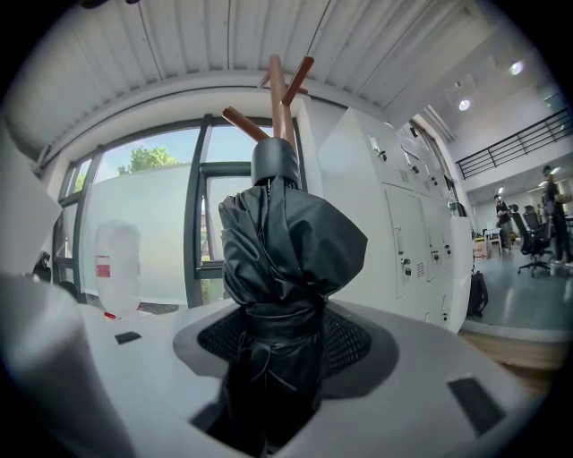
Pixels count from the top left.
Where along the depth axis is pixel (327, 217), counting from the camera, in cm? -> 8.1 cm.
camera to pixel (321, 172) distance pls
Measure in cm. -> 84.2 cm.
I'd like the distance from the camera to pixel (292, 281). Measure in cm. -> 7.8 cm.
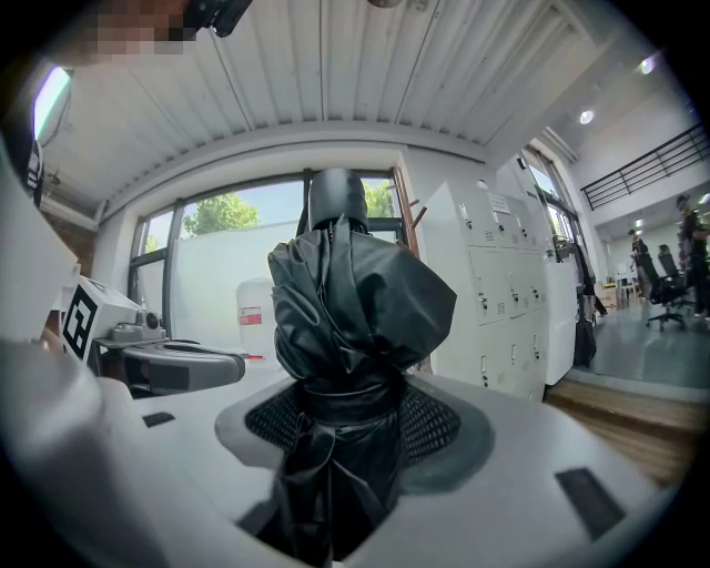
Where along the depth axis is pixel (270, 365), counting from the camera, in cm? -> 82.5 cm.
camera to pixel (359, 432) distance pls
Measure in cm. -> 7.8 cm.
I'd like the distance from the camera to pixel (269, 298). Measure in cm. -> 89.9 cm.
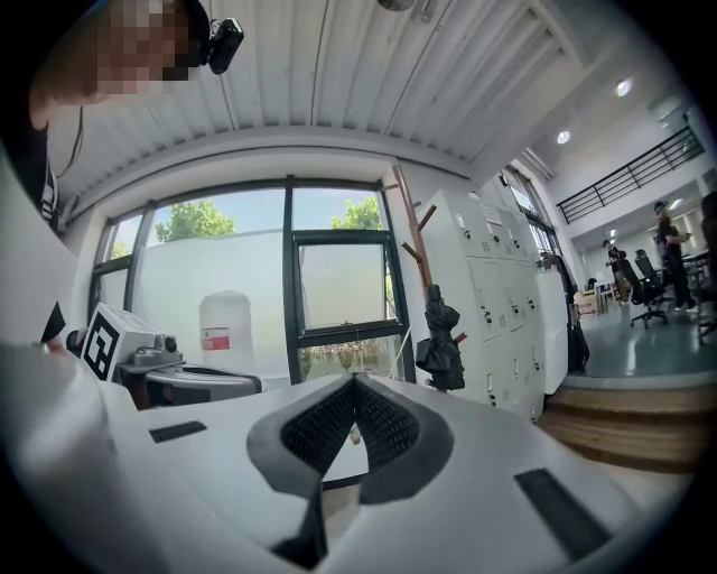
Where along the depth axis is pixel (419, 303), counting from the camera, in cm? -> 119.1 cm.
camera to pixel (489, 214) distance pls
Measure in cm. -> 93.5 cm.
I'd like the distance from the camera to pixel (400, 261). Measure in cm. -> 141.4 cm.
